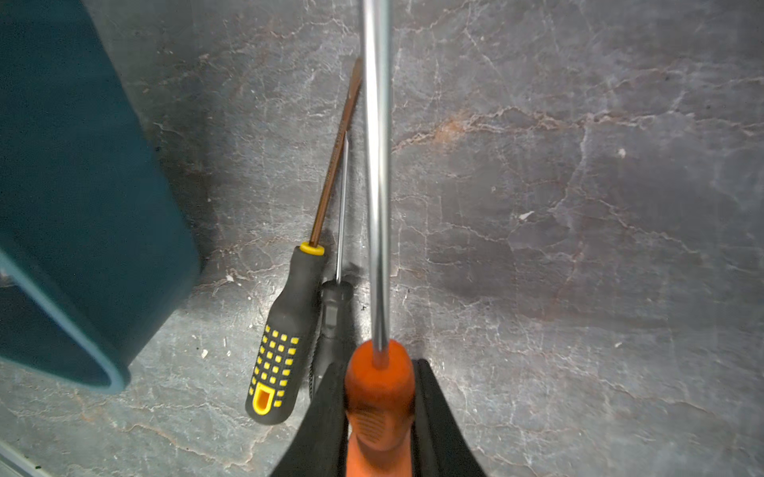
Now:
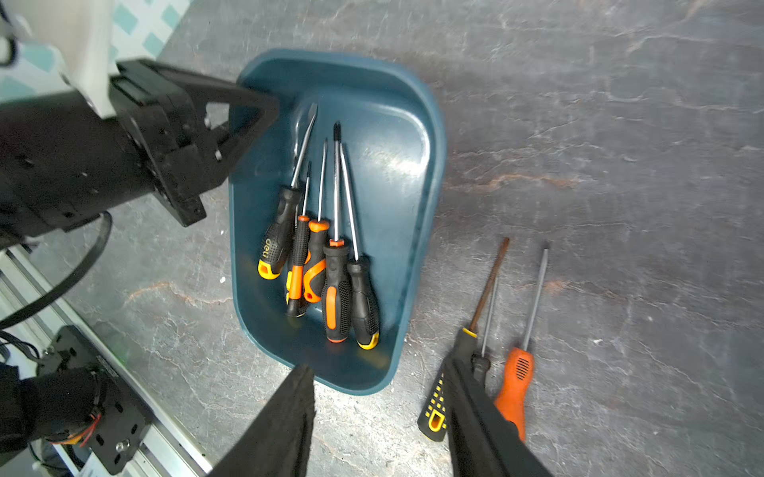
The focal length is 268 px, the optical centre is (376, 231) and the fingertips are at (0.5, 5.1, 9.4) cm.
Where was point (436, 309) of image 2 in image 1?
[267, 221]
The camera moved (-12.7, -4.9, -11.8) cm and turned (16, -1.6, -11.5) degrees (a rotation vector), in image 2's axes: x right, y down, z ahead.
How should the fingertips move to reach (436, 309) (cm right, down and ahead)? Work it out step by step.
In image 1: (267, 221)
Lens distortion: small
Without the rotation = (267, 221) rotated by (-16, 1.6, 11.5) degrees = (270, 275)
Shift in x = 270 - 436 = -166 px
Pixels from centre = 270 - 376 = -106 px
Depth = (focal length × move right - pixels from centre × move ahead) / shift = (268 × (-12.7) - (-106) × (-11.8)) / (-166) = (-3403.6 - 1250.8) / (-166) = -4654.4 / (-166) = 28.0 cm
Right of the camera ≈ 6.3 cm
Down from the camera ≈ 7.7 cm
From the fingertips = (right, down, depth) - fingertips = (6.3, 7.7, 28.0) - (0.5, 5.1, 9.4) = (5.8, 2.6, 18.6) cm
Between the fingers? no
